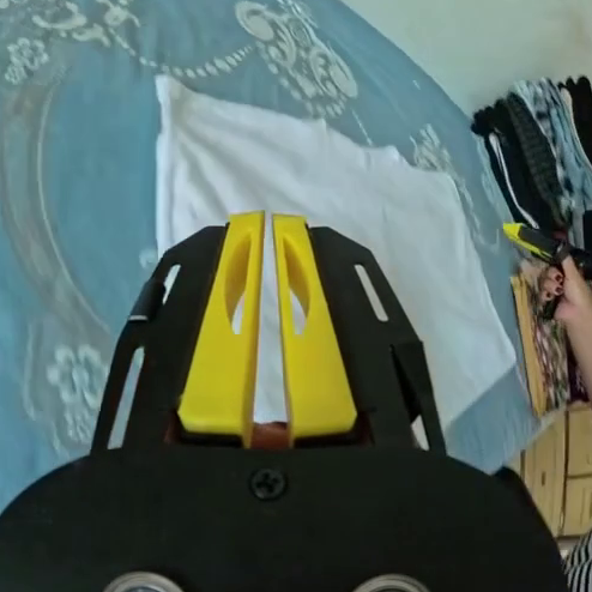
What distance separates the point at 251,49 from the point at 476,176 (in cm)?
95.4

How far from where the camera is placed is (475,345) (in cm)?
67.0

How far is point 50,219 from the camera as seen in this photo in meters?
0.248

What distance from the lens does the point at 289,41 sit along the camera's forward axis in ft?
1.841

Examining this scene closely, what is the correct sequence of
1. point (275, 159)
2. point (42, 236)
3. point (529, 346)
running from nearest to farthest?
point (42, 236) → point (275, 159) → point (529, 346)

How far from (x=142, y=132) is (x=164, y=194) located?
8.9 centimetres

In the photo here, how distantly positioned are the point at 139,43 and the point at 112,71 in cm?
7.7

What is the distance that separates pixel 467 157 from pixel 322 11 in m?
0.733

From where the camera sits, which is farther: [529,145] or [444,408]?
[529,145]

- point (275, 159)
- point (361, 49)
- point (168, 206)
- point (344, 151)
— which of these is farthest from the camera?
point (361, 49)

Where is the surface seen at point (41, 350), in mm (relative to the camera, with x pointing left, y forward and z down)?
(205, 227, 54)

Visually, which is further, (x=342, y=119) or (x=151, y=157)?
(x=342, y=119)

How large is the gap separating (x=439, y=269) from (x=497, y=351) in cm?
26.9

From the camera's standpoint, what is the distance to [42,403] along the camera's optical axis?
0.720 feet

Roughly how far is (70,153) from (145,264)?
0.140 meters

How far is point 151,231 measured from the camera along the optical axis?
31.3 centimetres

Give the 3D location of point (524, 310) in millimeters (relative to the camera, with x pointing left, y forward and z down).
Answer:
(-722, 943, 76)

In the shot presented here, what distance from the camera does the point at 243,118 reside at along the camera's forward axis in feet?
1.357

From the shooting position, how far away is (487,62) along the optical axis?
40.31 inches

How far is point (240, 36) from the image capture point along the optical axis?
1.549ft

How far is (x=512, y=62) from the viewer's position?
1.008 meters

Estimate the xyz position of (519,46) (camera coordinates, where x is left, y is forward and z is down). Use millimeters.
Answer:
(-936, 927, -930)

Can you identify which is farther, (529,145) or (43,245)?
(529,145)
